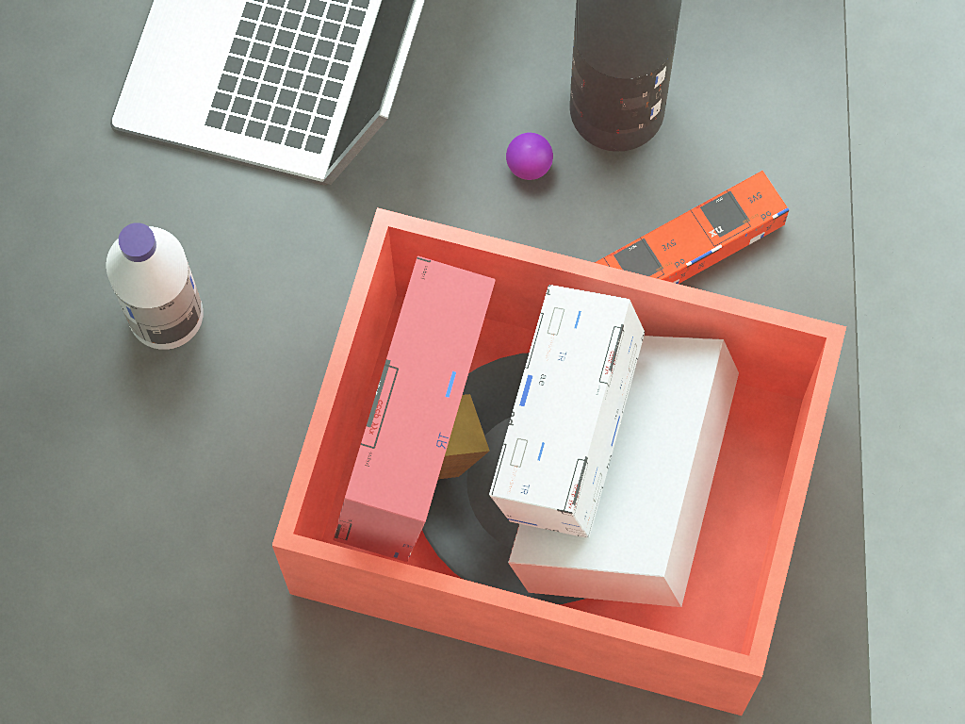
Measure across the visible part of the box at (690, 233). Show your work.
True span ≈ 5.2 cm
Edges: (680, 215), (708, 266)
Apparent span = √((708 − 680)² + (266 − 215)²) = 58 px
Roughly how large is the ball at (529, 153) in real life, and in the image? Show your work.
True span ≈ 4.1 cm
Edges: (529, 133), (529, 179)
Apparent span = 179 − 133 = 46 px
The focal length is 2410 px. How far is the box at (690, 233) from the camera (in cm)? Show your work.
Depth = focal length × true span / apparent span = 2410 × 5.2 / 58 = 216.1 cm
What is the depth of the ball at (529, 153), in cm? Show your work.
Depth = focal length × true span / apparent span = 2410 × 4.1 / 46 = 214.8 cm
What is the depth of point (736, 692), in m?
1.96
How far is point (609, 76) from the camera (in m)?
2.06
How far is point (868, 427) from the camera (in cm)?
301.8
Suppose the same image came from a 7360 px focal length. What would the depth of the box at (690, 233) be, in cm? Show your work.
Depth = focal length × true span / apparent span = 7360 × 5.2 / 58 = 659.9 cm
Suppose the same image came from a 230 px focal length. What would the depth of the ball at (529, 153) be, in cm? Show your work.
Depth = focal length × true span / apparent span = 230 × 4.1 / 46 = 20.5 cm
